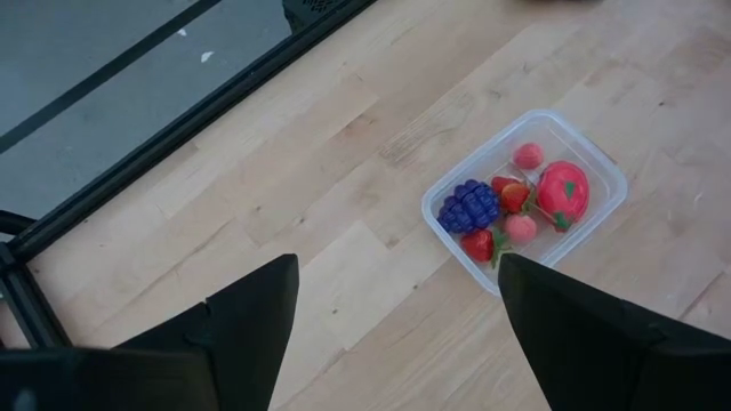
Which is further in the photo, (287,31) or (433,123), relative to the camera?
(287,31)

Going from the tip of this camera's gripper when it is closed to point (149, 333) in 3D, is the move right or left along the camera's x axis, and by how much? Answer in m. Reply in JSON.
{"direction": "left", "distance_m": 0.047}

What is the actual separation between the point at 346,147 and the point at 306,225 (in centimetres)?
10.0

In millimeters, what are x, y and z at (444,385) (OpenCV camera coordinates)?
(72, 167, 348)

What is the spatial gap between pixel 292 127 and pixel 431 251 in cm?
21.3

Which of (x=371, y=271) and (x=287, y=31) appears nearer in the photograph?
(x=371, y=271)

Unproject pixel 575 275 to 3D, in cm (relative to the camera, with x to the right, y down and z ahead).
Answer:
(20.8, 6.7, 37.0)

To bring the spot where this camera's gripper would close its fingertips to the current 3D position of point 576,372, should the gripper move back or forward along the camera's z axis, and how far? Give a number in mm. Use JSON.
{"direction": "back", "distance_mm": 36}

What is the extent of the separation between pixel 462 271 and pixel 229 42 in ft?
4.931

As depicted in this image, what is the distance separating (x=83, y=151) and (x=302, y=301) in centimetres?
147.9

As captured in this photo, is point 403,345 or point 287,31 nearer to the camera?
point 403,345

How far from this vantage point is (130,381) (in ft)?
0.138

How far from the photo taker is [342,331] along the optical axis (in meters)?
0.367

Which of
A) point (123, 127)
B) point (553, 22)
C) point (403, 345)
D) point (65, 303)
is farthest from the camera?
point (123, 127)

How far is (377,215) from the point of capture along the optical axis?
39.9 cm

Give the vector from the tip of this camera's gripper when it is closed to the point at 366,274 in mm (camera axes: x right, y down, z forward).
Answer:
(-13, 49, 272)

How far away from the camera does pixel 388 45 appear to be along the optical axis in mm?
457

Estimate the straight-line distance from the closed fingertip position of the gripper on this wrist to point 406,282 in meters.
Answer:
0.275

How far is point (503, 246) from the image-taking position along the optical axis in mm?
377

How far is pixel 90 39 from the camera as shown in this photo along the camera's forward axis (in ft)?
5.080

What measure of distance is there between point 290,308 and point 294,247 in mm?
301

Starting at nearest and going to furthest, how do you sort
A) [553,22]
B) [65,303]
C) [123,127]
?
[65,303], [553,22], [123,127]

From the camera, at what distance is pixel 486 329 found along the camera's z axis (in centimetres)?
36.0

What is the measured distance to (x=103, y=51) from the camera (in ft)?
5.006

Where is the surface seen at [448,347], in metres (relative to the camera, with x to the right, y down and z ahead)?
(0.077, 0.135, 0.357)

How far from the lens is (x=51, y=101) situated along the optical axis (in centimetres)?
147.4

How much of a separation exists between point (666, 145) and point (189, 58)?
161.2cm
